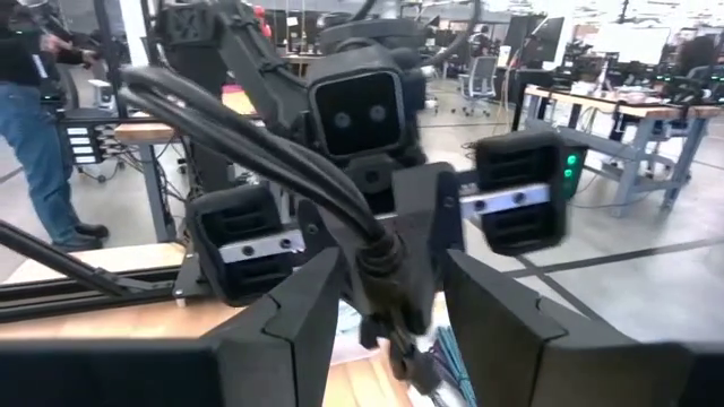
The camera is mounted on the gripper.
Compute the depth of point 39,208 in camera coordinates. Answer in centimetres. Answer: around 198 centimetres
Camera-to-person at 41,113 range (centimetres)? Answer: around 168 centimetres
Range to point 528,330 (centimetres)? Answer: around 6 centimetres
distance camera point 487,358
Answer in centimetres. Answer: around 8 centimetres
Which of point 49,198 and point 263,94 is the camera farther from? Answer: point 49,198
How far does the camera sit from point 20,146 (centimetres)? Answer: around 176 centimetres
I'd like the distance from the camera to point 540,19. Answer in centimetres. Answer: around 360 centimetres
